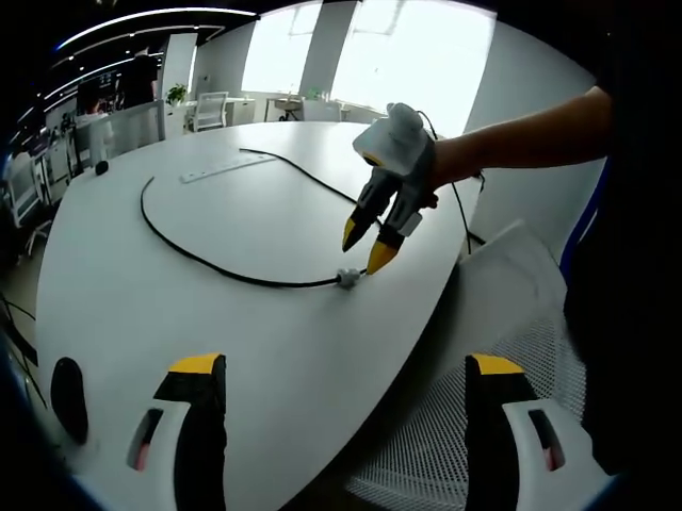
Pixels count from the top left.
<question>Range to the spot at x=197, y=231? Report lengths in centimetres.</question>
<answer>31.6 cm.</answer>
<question>Depth estimate for the spot at x=320, y=270, please. Report lengths in centimetres.</question>
<answer>31.7 cm.</answer>
<question>distance from camera to the spot at x=232, y=195? Report lengths in centimetres.</question>
<answer>42.1 cm.</answer>
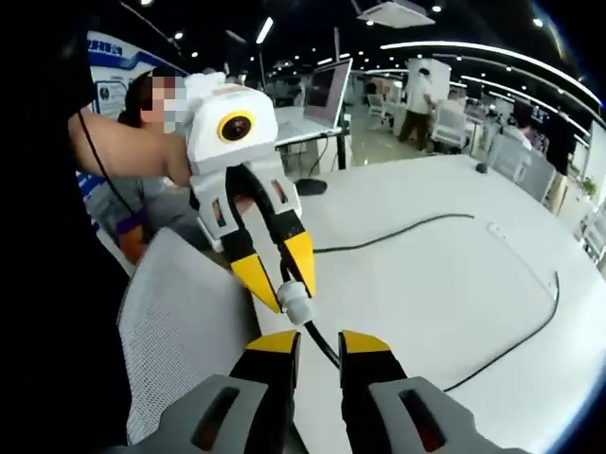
<question>Range to the spot at x=331, y=192? Report lengths in centimetres.</question>
<answer>54.8 cm.</answer>
<question>Depth estimate for the spot at x=404, y=124, please. Report lengths in centimetres.</question>
<answer>285.8 cm.</answer>
<question>distance from camera to the spot at x=356, y=255? Report lengths in centimetres.</question>
<answer>36.5 cm.</answer>
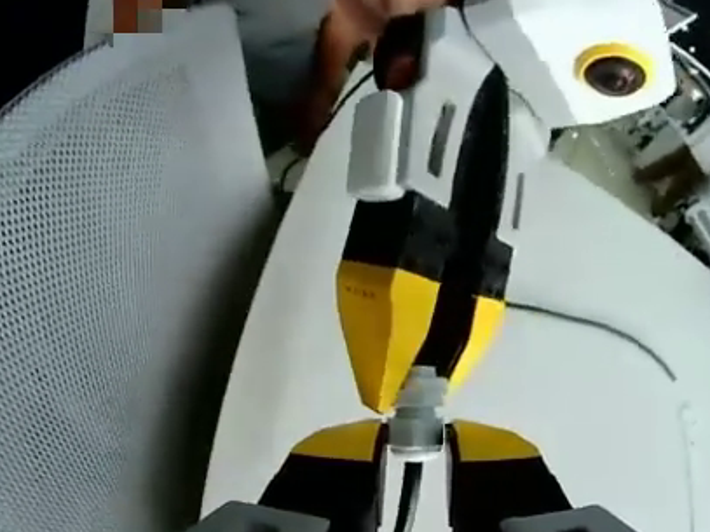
<question>Range to the spot at x=171, y=119? Report lengths in centimetres.</question>
<answer>20.3 cm.</answer>
<question>Depth estimate for the spot at x=491, y=395, please. Report lengths in centimetres.</question>
<answer>28.1 cm.</answer>
<question>distance from camera to the spot at x=292, y=529? Report lengths in centimetres.</question>
<answer>5.3 cm.</answer>
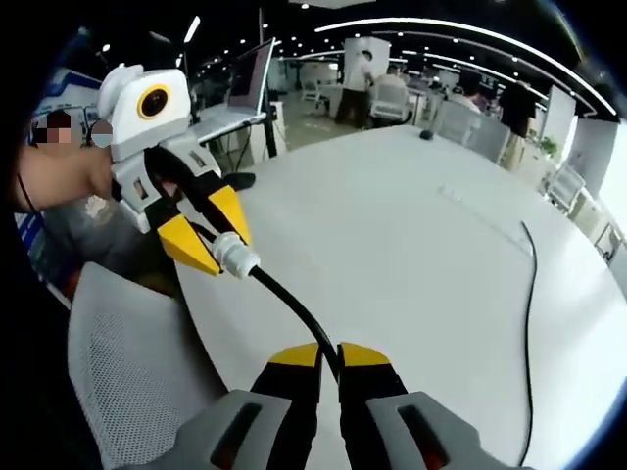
<question>Range to the spot at x=288, y=252? Report lengths in centimetres.</question>
<answer>33.1 cm.</answer>
<question>Depth estimate for the spot at x=323, y=343, please. Report lengths in centimetres.</question>
<answer>10.5 cm.</answer>
<question>distance from camera to the spot at x=317, y=254? Report lengths in centimetres.</question>
<answer>32.7 cm.</answer>
